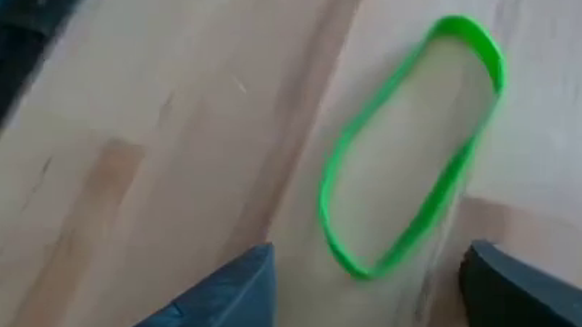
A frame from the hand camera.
The surface at (178, 7) appears at a camera distance of 152mm.
Of the surface at (249, 278) and the surface at (262, 239), the more remote from the camera is the surface at (262, 239).
Relative to the camera, the surface at (117, 262) sits at a depth of 124mm.
The surface at (52, 253) has a depth from the camera of 130mm.
From the lens, the surface at (87, 317) is about 121mm away.
The range from the camera to the surface at (78, 236) is 130mm.
